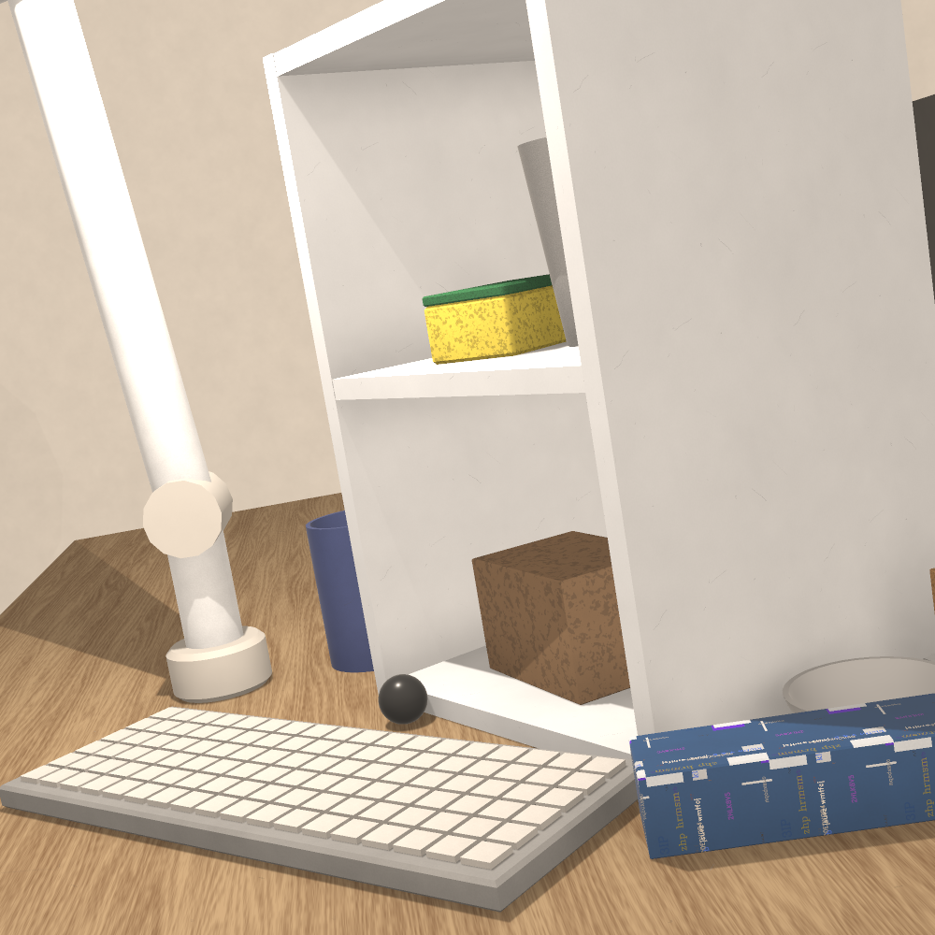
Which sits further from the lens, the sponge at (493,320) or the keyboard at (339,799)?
Of the keyboard at (339,799) and the sponge at (493,320), the camera is farther from the sponge.
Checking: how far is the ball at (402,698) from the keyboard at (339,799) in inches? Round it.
The estimated distance from the keyboard at (339,799) to the ball at (402,698) is 5 in.
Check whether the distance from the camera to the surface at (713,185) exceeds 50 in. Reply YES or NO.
NO
